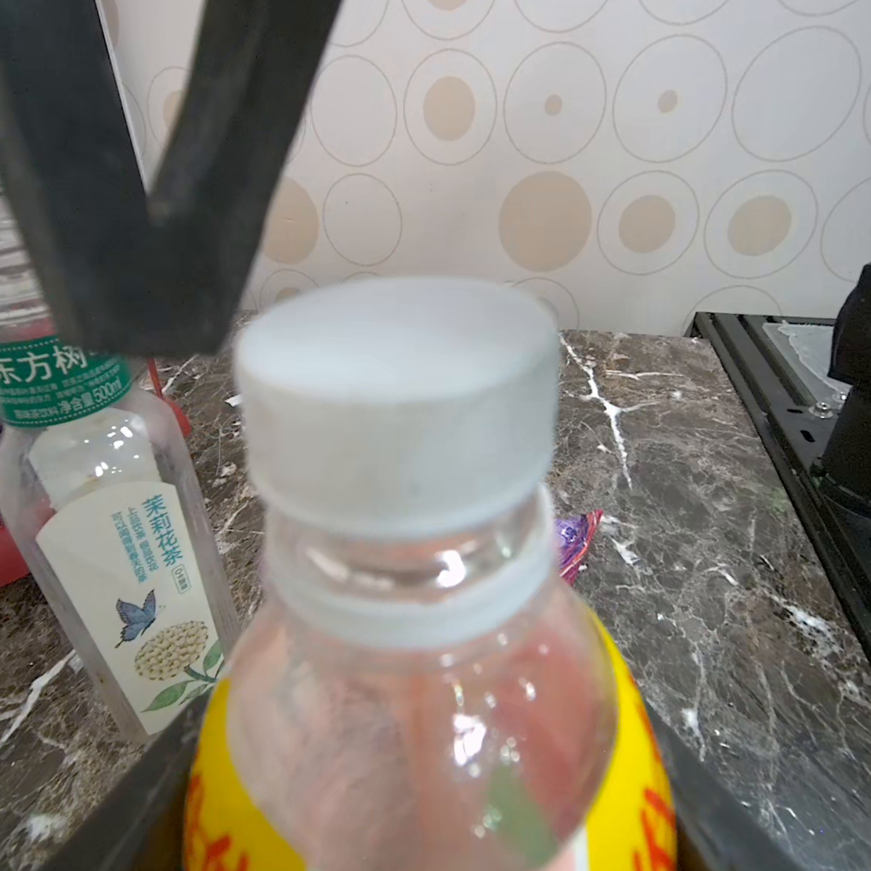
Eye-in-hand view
Operator: Of the two upright gridlines in a rule-of-thirds overlay, which one, left or right, is closer to the bottle @ 88,468?
Robot: Left
Operator: If I nudge the yellow-red label @ 240,856 closer to the bottle @ 88,468, which way does it travel in the photo, left or right?
Robot: Left
Operator: Someone behind the camera has a finger on the yellow-red label @ 240,856. Should I tell them to slide it right or left to reach the green label @ 52,383?
Robot: Left
Operator: For someone facing the lens head-on, which arm, right or left, could reach the green label @ 52,383 without crossing their body?
Robot: Right
